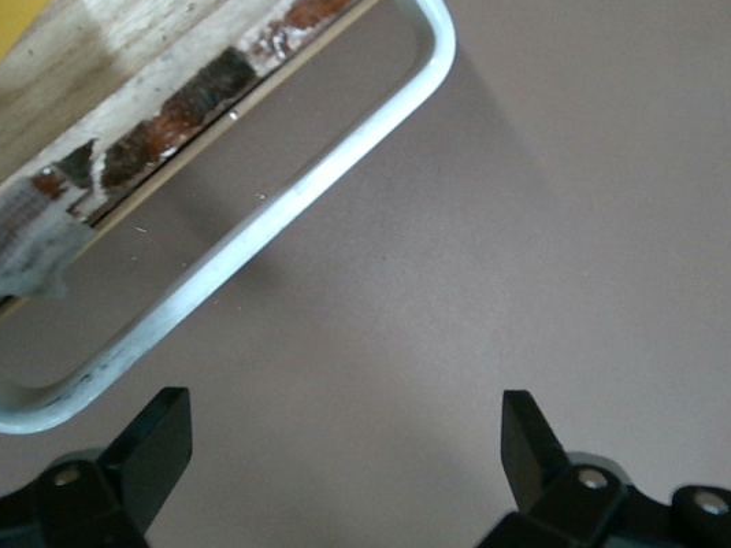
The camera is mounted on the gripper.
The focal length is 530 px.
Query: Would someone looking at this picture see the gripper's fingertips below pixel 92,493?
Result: No.
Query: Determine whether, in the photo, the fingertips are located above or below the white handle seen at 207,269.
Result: The fingertips appear below the white handle seen at 207,269 in the photo.
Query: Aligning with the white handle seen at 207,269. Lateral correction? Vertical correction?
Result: The offset is 34 millimetres left and 53 millimetres up.
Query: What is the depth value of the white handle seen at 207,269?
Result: Around 138 millimetres.
